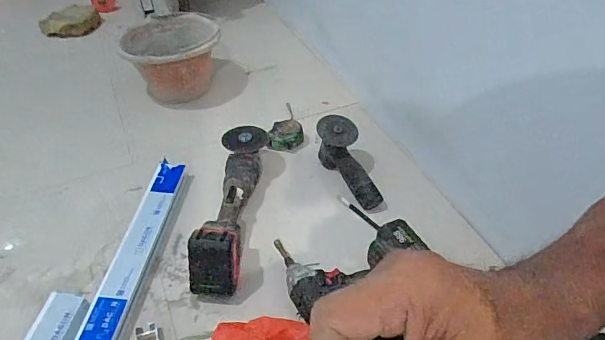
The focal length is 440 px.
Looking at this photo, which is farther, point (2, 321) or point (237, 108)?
point (237, 108)

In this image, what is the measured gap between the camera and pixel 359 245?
33.86 inches

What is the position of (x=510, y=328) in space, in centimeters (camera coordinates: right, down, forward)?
(9.6, 7.3, 20.5)

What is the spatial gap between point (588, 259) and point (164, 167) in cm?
83.1

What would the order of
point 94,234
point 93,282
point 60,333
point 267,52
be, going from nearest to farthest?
point 60,333, point 93,282, point 94,234, point 267,52

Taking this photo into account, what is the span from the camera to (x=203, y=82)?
1.228m

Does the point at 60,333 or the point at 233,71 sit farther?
the point at 233,71

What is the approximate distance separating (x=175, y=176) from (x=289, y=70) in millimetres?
457

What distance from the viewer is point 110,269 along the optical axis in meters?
0.763

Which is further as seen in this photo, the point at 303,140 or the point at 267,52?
the point at 267,52

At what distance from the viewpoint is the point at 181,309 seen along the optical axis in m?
0.762

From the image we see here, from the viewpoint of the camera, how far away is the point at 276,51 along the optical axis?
1.591 metres

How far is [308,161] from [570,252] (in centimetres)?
79.2

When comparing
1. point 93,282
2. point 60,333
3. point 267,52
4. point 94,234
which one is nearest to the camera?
point 60,333

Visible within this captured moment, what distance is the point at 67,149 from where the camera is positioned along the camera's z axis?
104.3 centimetres

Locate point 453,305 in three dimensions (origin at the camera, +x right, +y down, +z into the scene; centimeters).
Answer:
(7.0, 6.3, 20.6)

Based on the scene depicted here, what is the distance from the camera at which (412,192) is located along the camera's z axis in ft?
3.261

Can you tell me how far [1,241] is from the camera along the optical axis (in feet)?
2.851

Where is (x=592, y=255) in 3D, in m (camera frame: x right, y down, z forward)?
(0.163, 0.048, 0.249)

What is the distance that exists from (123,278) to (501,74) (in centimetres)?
69.5

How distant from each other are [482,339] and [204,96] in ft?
3.766

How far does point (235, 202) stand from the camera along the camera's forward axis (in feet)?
2.819

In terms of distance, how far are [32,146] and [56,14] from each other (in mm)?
534
